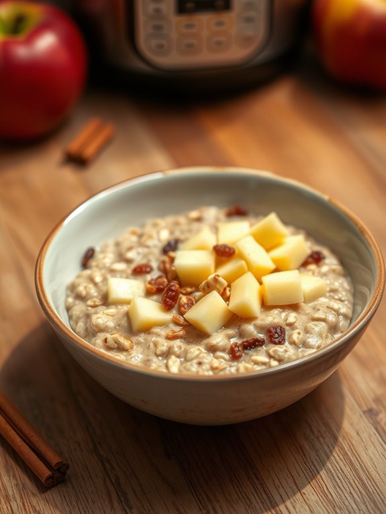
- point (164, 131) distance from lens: 60.5 centimetres.
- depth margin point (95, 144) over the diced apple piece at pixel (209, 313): 18.5 centimetres.
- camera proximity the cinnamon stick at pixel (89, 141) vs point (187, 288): Point (187, 288).
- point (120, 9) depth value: 58.3 centimetres.
